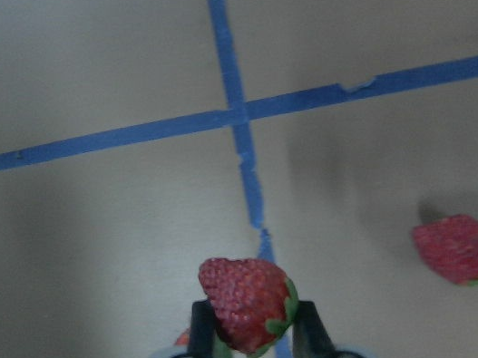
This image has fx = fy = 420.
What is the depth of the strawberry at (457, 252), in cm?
18.3
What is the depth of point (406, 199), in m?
0.212
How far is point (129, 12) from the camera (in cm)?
23.1
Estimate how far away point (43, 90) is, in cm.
24.8
